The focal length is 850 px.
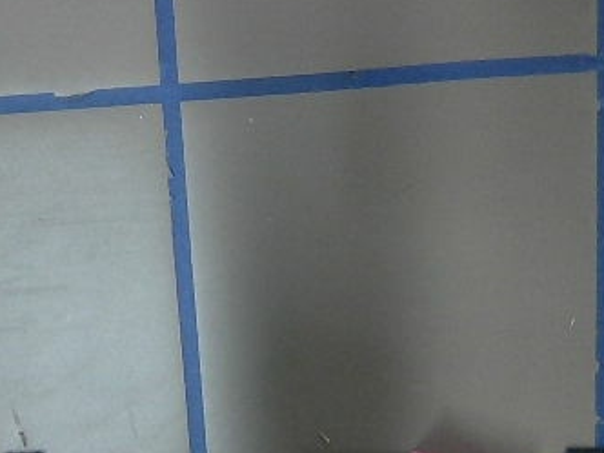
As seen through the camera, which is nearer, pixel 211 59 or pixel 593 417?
pixel 211 59

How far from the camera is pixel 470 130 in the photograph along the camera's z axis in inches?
18.88

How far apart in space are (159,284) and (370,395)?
0.138m

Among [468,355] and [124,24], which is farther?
[468,355]

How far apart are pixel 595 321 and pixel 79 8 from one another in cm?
33.8

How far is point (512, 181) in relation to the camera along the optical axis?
485 mm

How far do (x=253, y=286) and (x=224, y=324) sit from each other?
28 millimetres

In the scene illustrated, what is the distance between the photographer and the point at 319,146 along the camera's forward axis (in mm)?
474

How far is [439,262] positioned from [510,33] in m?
0.131

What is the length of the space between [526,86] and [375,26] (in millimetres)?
89

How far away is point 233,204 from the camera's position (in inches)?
18.69

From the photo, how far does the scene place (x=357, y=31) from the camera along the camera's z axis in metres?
0.468

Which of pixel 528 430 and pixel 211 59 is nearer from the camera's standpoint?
pixel 211 59

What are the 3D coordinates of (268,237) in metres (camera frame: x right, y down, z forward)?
(-0.019, 0.006, 0.479)

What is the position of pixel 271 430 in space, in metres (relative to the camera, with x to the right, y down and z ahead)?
(-0.018, 0.119, 0.494)

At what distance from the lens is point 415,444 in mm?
501

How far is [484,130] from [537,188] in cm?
4.5

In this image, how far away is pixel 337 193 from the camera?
0.479 metres

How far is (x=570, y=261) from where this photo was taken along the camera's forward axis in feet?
1.621

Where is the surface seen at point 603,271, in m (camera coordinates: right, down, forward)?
(0.171, 0.026, 0.496)

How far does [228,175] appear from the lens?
473mm
